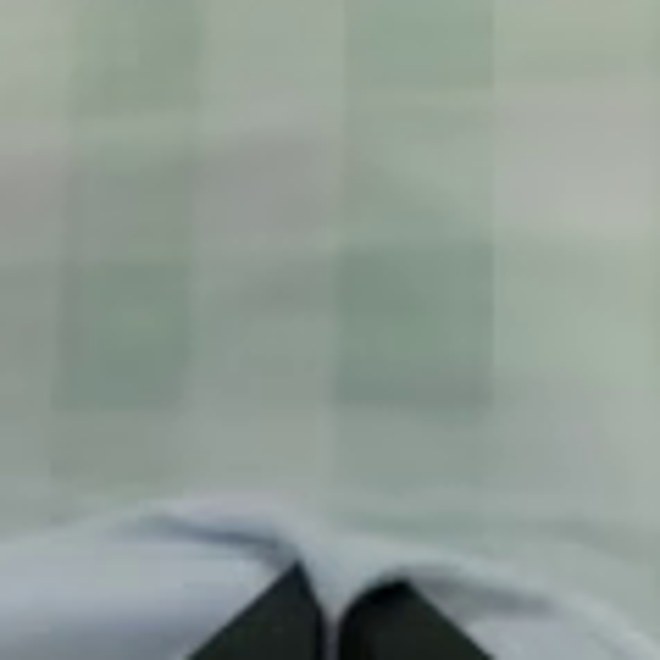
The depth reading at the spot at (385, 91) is 13 inches.
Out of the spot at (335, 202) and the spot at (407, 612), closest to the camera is the spot at (407, 612).
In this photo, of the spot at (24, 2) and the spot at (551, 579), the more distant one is the spot at (24, 2).
